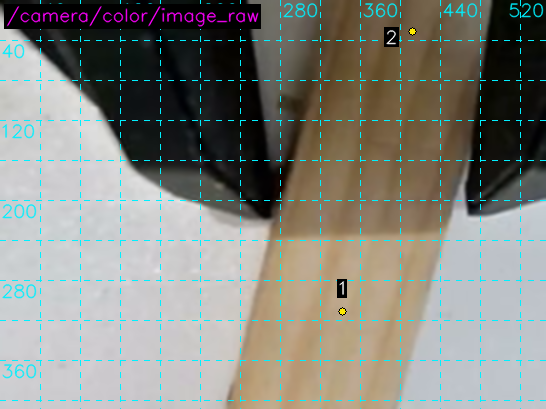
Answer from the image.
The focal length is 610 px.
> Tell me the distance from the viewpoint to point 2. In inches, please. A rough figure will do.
about 3 inches
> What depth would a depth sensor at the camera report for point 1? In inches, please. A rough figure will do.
about 4 inches
